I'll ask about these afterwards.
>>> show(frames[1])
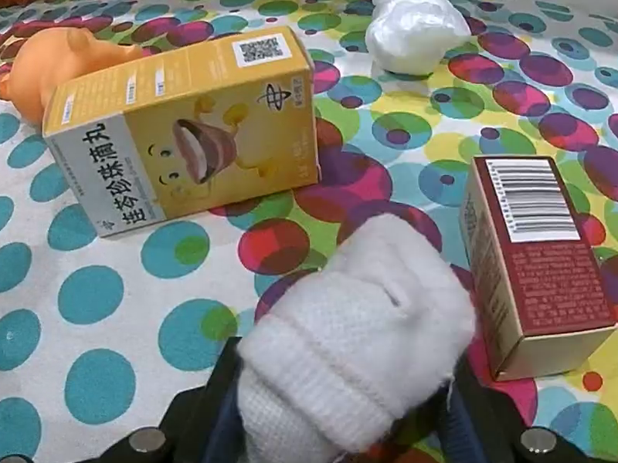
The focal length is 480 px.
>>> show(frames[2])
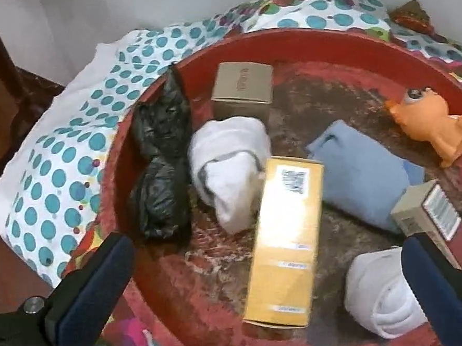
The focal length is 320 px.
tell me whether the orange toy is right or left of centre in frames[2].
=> right
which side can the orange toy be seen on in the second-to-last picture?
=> left
